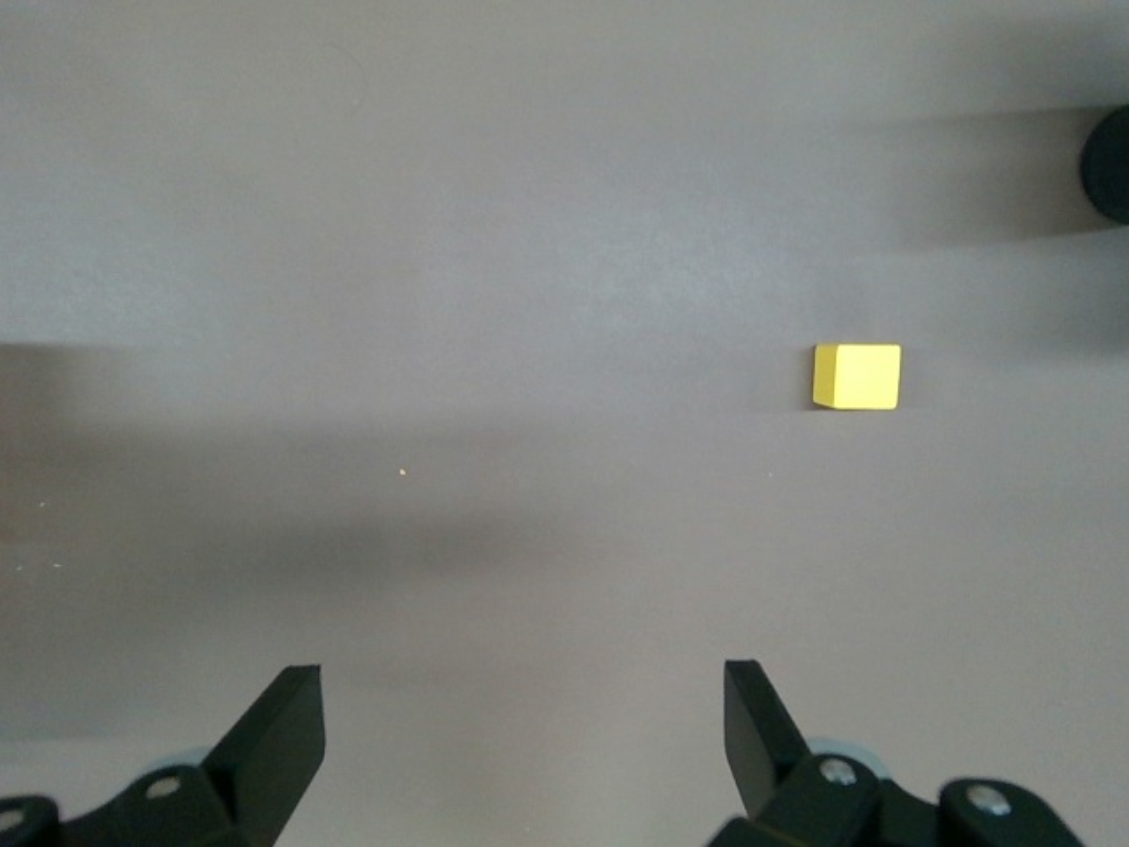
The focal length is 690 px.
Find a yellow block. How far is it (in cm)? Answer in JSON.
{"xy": [856, 374], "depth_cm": 52.4}
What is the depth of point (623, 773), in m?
0.614
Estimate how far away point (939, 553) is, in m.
0.587
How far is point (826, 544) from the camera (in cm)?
58.6
